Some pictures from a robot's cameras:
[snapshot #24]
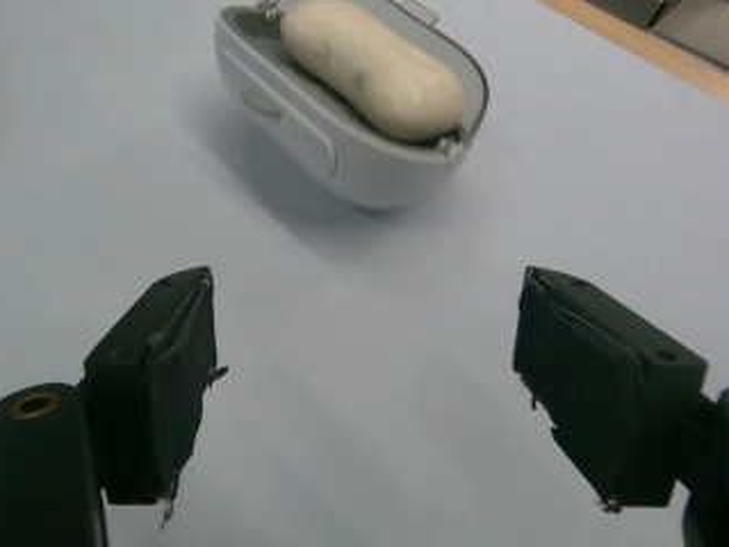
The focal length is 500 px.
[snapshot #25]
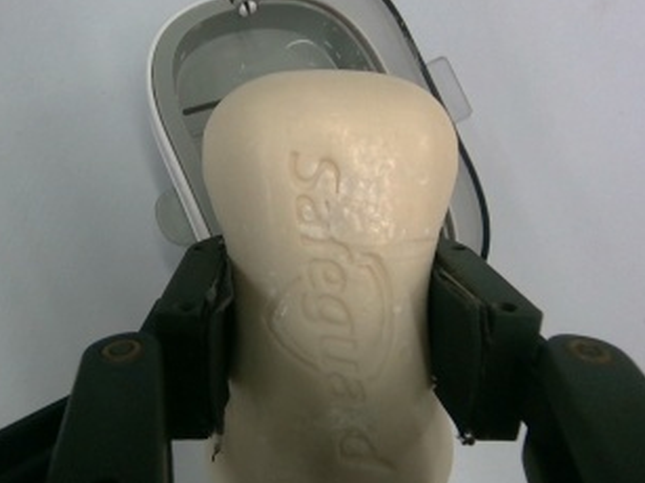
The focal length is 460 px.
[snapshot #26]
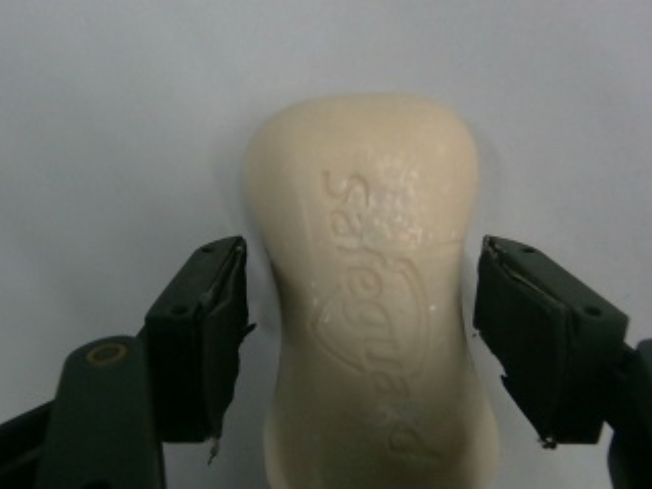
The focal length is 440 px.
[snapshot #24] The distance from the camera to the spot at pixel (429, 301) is 22 centimetres.
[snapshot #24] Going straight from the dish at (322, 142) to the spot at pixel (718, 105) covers 25 centimetres.
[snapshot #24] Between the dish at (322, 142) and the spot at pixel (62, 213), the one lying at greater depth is the spot at pixel (62, 213).
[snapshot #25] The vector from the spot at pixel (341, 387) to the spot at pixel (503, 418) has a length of 3 centimetres.
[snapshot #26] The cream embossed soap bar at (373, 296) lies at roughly 8 centimetres from the camera.
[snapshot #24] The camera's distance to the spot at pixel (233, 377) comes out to 19 centimetres.
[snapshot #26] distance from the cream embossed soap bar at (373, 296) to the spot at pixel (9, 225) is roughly 10 centimetres
